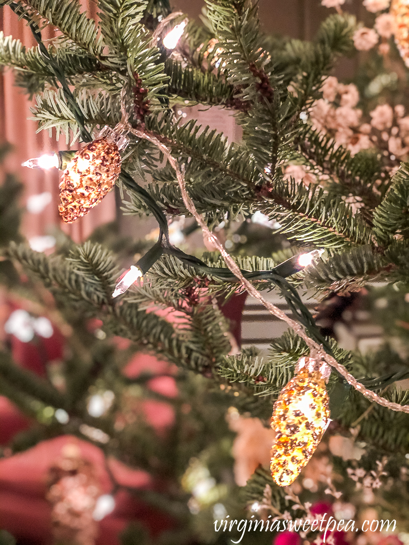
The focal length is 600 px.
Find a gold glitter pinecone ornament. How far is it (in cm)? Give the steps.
Pixel: (299, 419)
Endpoints: (282, 485), (316, 359)
Span in the image = sqrt((316 - 282)^2 + (485 - 359)^2) = 131 px
Real span ≈ 5.5 cm
Distance = focal length * real span / span in the image = 600 * 5.5 / 131 = 25.2 cm
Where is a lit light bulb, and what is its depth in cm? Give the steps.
Pixel: (43, 162)
Endpoints: (22, 164), (59, 160)
Span in the image = sqrt((59 - 22)^2 + (164 - 160)^2) = 37 px
Real span ≈ 1.6 cm
Distance = focal length * real span / span in the image = 600 * 1.6 / 37 = 25.9 cm
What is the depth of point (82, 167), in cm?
25.1
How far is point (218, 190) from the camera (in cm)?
30.1
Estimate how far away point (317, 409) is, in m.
0.26
